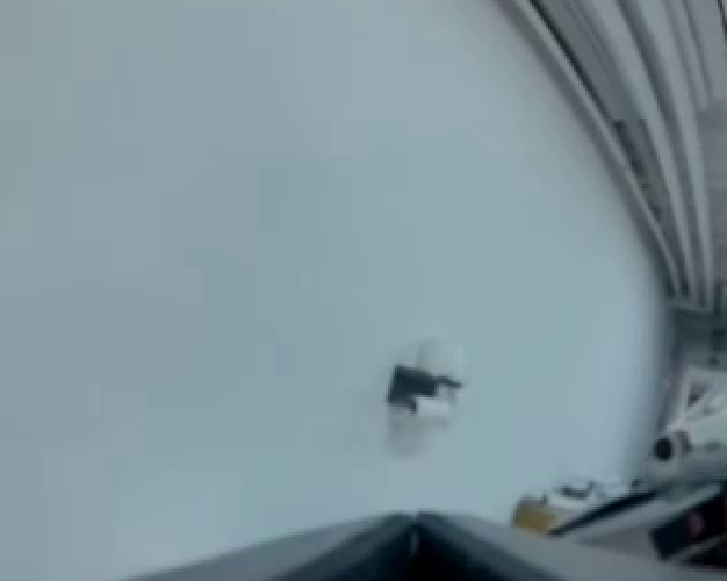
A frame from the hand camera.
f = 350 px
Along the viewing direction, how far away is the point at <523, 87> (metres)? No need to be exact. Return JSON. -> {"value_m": 1.17}
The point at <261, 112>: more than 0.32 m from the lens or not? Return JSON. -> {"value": true}
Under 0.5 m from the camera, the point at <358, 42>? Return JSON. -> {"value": false}
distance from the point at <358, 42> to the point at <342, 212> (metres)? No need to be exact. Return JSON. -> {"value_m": 0.42}
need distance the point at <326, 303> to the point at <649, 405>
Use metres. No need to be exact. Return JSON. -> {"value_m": 3.69}
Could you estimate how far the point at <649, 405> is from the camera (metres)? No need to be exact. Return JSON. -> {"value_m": 2.70}
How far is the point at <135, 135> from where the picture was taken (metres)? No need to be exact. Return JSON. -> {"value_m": 0.52}
